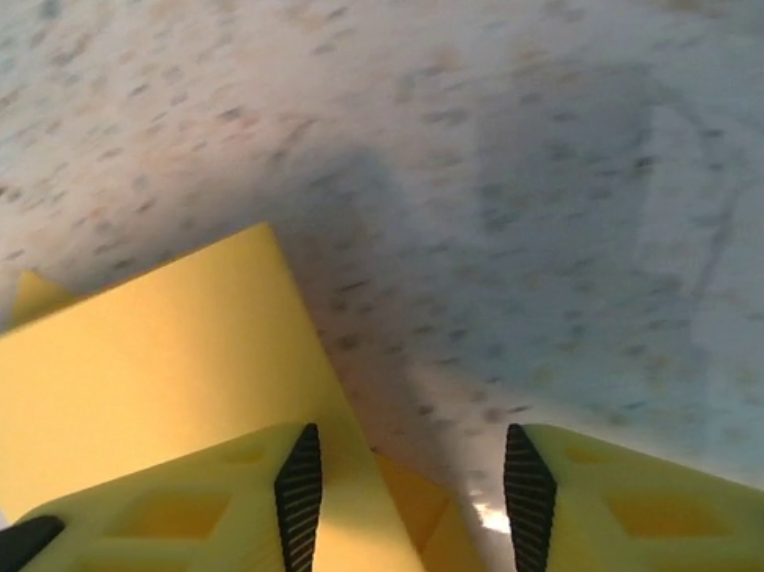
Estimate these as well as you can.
To line the gripper up with the paper located at (137, 362), it should move 4.3 centimeters left and 1.1 centimeters up.
